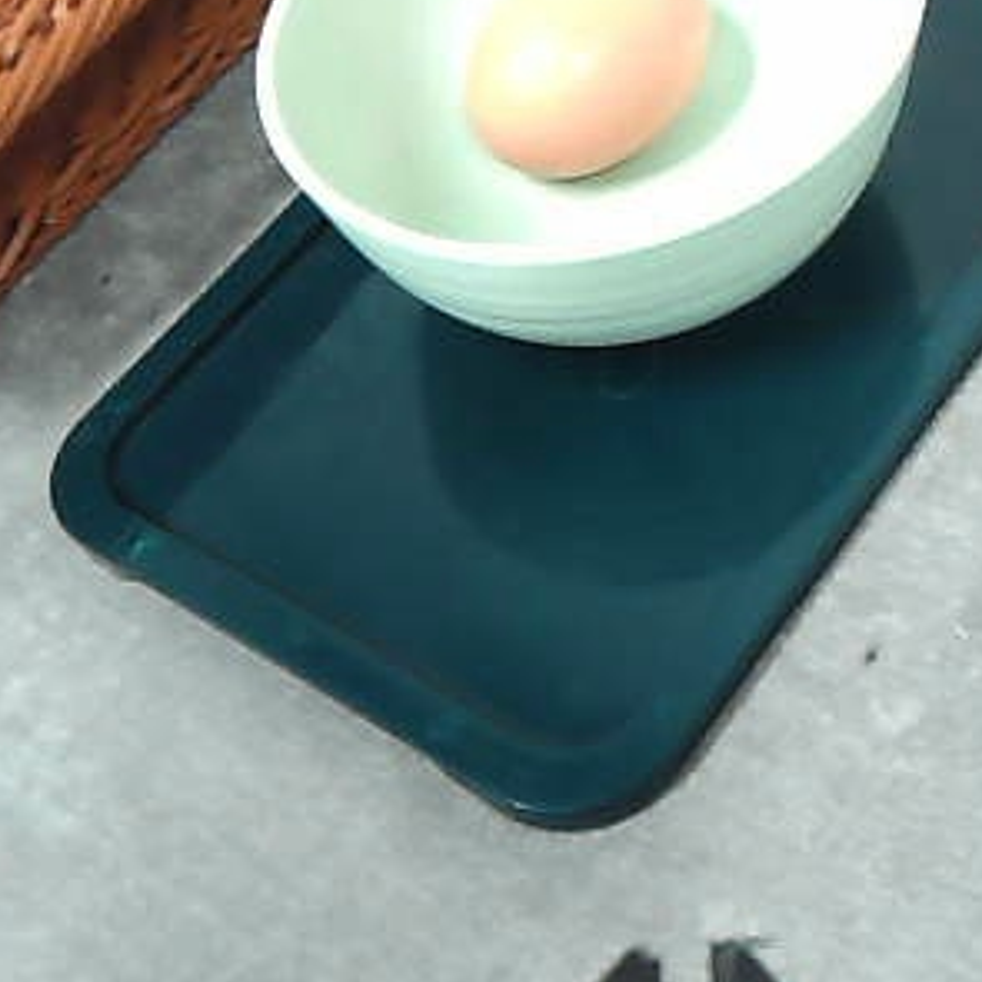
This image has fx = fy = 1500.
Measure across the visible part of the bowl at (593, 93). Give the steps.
Real span ~ 12.4 cm
Edge pixels: (257, 93), (903, 93)
Span in the image = 903 - 257 = 646 px
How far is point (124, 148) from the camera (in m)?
0.375
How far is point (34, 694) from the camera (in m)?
0.313
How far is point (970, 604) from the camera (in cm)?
29.1
